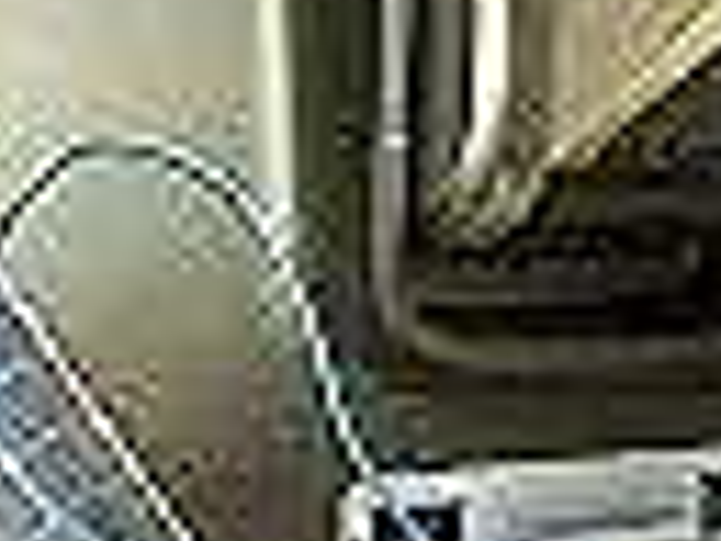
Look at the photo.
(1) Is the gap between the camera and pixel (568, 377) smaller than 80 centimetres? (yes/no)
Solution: Yes
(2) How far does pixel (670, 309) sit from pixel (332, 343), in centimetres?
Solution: 15.9
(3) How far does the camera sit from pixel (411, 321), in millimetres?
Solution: 382
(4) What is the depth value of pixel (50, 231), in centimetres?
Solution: 36.5
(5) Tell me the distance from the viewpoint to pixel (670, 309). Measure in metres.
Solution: 0.459
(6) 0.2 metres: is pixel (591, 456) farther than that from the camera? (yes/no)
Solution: Yes
